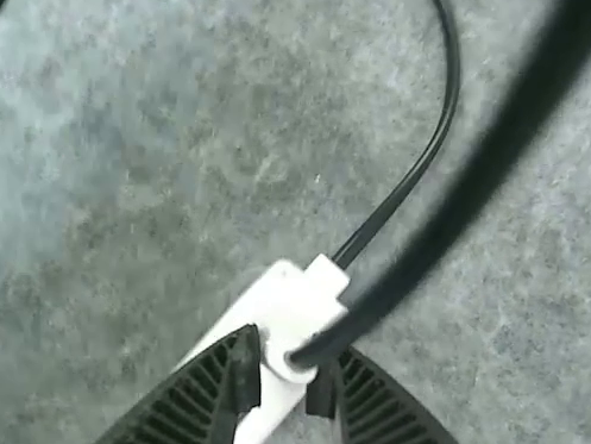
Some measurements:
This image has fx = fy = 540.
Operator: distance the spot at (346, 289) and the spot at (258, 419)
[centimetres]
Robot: The distance is about 4.3 cm.
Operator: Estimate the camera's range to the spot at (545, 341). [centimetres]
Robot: Around 15.8 cm.
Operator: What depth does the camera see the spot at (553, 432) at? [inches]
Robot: Depth: 6.3 in.
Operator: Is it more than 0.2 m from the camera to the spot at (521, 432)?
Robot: no
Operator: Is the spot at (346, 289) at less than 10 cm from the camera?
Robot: no
